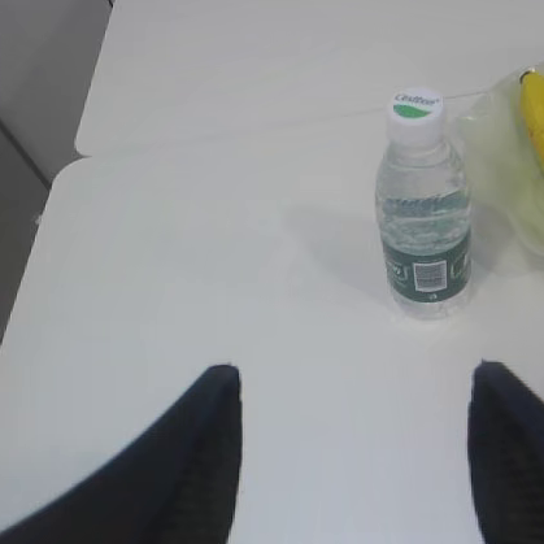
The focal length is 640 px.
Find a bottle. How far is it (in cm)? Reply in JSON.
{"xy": [423, 204], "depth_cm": 36.4}
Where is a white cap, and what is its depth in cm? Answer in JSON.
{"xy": [414, 109], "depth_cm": 32.6}
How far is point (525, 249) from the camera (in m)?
0.471
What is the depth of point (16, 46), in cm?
115.0
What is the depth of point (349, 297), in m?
0.470
